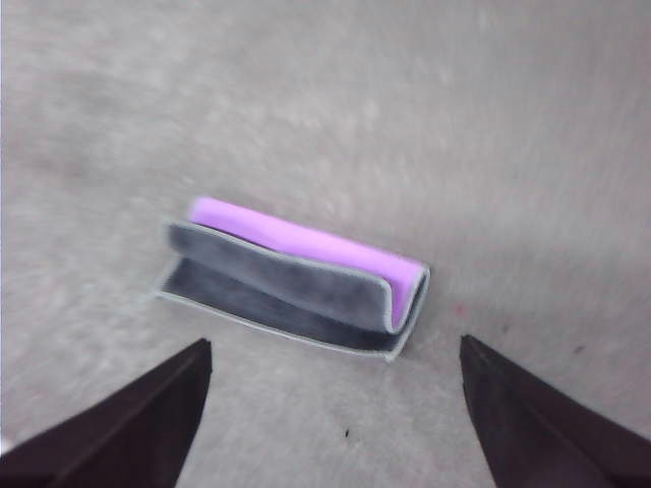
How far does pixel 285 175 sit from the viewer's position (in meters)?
0.486

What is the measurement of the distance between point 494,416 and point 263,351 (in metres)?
0.323

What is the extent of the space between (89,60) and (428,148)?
20.34 inches

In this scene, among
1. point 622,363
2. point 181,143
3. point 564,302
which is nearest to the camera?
point 622,363

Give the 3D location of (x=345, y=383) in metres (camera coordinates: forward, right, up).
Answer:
(0.377, 0.009, -0.115)

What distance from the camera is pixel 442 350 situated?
37.1 cm

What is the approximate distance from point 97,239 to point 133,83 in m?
0.232

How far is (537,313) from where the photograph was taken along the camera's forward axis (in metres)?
0.366

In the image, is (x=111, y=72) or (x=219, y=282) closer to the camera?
(x=219, y=282)

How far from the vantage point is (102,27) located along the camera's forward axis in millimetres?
693

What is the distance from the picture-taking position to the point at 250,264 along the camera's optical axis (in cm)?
42.1

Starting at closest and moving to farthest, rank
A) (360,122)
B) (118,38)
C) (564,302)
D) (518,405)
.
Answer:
(518,405)
(564,302)
(360,122)
(118,38)

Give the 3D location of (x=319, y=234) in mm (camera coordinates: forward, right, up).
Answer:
(431, -14, 8)

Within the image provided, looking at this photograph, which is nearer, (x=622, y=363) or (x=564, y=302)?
(x=622, y=363)

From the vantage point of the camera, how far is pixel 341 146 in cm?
48.5

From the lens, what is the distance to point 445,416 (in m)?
0.347

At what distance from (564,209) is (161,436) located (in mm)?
389

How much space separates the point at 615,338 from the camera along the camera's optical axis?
346 mm

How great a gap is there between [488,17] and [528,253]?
0.291 meters

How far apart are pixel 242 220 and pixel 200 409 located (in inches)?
13.82

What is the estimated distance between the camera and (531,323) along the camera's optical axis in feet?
1.195

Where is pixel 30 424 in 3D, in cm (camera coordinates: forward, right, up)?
(42.5, -28.1, -16.8)
